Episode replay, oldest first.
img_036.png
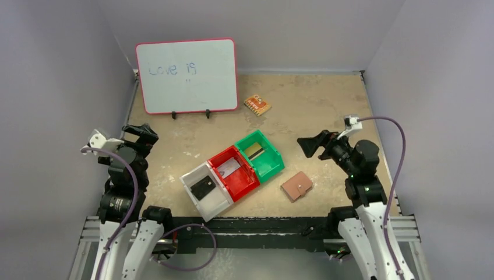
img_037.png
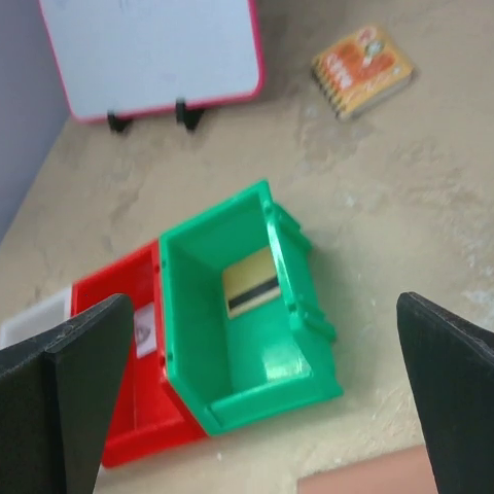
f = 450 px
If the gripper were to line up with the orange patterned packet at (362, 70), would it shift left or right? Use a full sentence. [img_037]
The lateral correction needed for the orange patterned packet at (362, 70) is to the right.
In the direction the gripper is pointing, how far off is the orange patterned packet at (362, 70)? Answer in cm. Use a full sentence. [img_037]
Measured along the approach axis, the fingertips are short of the orange patterned packet at (362, 70) by 34.9 centimeters.
